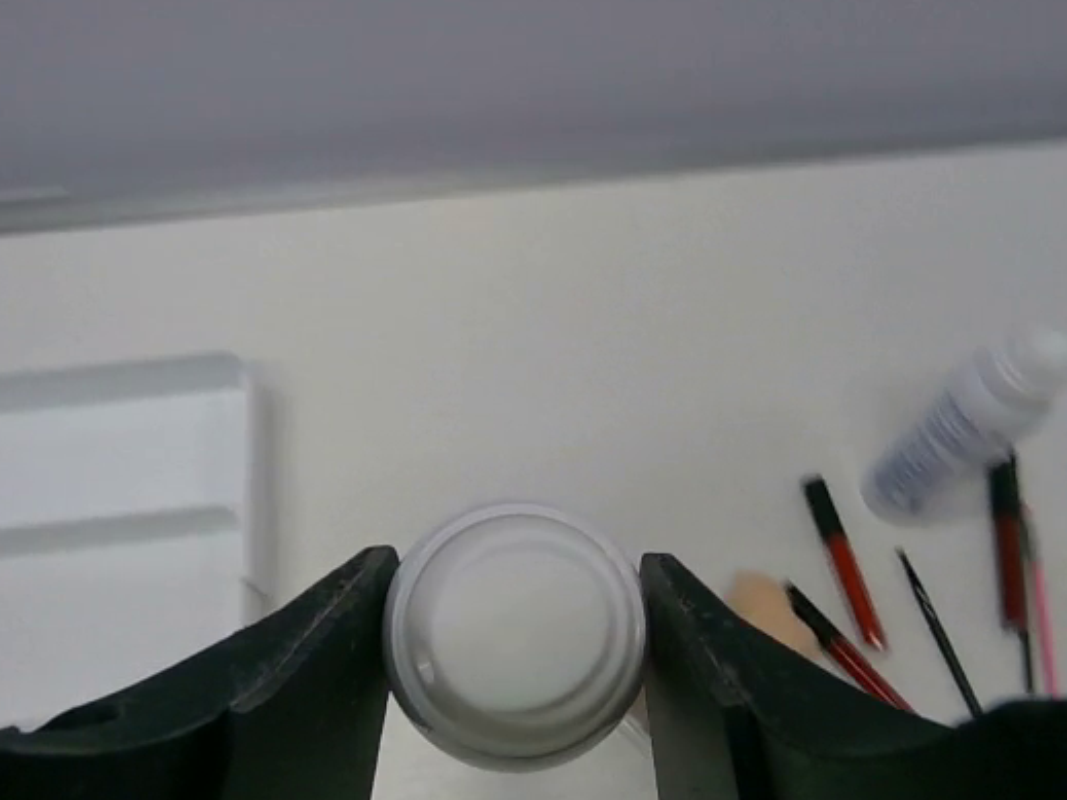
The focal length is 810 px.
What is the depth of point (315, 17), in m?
0.449
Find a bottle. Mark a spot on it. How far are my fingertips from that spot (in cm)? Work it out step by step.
Where the fingertips would meet: at (521, 567), depth ≈ 14.9 cm
Bottle: at (996, 400), depth ≈ 36.6 cm
Ahead = object depth − fingertip depth = 36.6 − 14.9 = 21.7 cm
Right of the fingertips ≈ 21.0 cm
Down from the fingertips ≈ -5.2 cm
Total distance = √(ahead² + right² + down²) = √(21.7² + 21.0² + (-5.2)²) = 30.6 cm
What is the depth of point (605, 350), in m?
0.518
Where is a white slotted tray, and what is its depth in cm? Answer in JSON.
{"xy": [81, 523], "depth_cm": 43.8}
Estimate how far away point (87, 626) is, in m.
0.418
